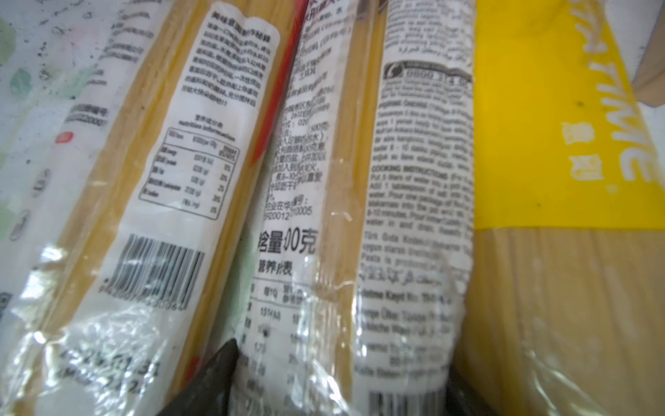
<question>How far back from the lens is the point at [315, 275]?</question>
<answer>74 millimeters</answer>
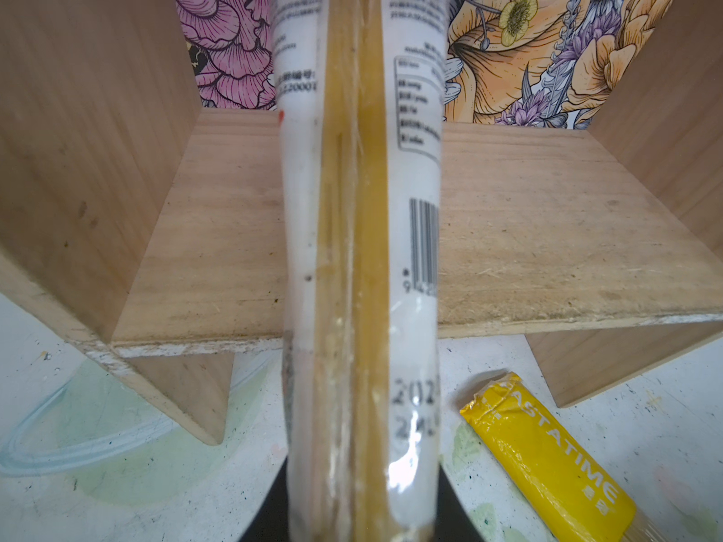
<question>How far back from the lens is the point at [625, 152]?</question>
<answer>274 millimeters</answer>
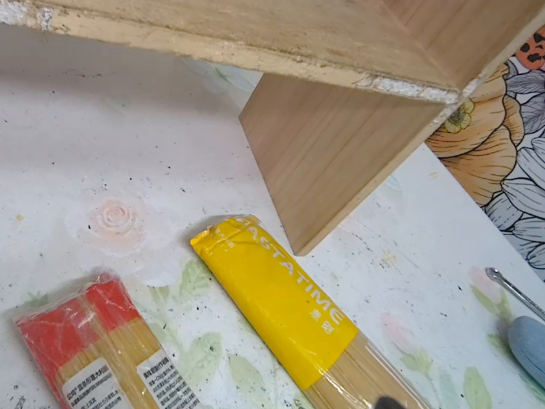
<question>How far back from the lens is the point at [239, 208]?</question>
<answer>486 millimeters</answer>
